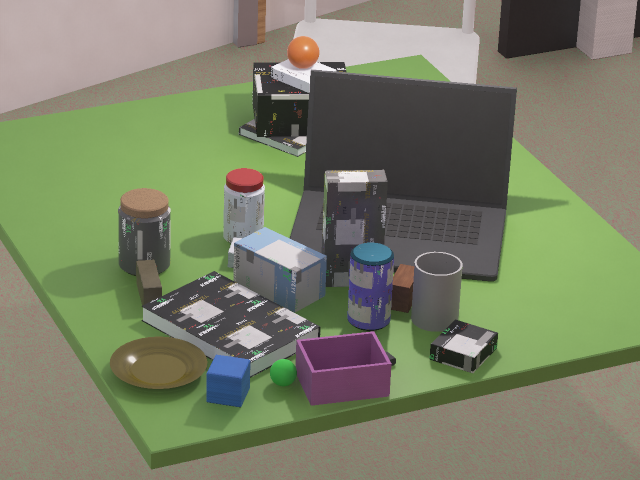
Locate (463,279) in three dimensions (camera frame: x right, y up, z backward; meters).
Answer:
(0.227, -0.063, -3.749)

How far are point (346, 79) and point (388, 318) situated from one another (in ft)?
1.58

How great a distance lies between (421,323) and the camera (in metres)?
3.61

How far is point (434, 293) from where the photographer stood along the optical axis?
3576mm

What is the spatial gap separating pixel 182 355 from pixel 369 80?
2.114ft

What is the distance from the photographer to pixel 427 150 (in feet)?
12.85

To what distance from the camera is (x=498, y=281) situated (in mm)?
3748

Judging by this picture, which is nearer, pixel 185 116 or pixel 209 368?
pixel 209 368

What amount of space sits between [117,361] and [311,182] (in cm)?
62.2

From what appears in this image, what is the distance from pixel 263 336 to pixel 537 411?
5.446ft

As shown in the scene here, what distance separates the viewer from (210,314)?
11.740 feet

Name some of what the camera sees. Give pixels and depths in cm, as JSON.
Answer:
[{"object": "plate", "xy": [158, 362], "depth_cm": 349.7}, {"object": "block", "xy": [148, 281], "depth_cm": 362.8}]

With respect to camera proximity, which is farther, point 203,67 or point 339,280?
point 203,67

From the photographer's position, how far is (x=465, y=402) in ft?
16.73

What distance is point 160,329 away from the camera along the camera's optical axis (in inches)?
141.02

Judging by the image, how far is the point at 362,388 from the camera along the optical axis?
134.93 inches

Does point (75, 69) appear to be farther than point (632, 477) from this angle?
Yes

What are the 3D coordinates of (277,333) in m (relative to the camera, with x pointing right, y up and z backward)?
(-0.064, -0.140, -3.538)
